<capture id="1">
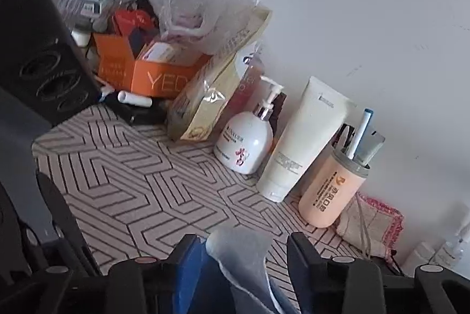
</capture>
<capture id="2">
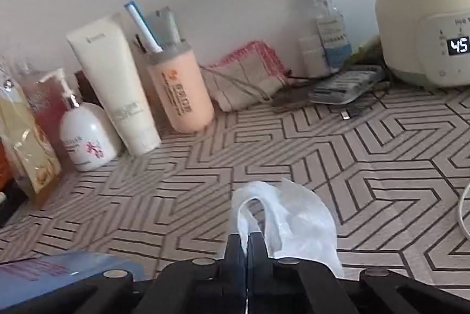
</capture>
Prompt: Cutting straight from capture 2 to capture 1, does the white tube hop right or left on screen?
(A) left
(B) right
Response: B

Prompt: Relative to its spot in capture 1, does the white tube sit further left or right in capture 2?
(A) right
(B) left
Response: B

